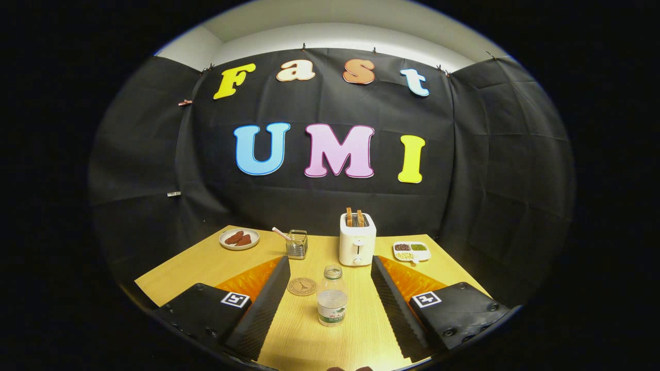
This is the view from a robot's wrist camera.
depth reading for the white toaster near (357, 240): 20.4 in
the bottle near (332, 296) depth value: 9.3 in
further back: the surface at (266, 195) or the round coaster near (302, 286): the surface at (266, 195)
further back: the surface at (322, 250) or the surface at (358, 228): the surface at (322, 250)
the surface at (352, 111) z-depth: 31.1 in
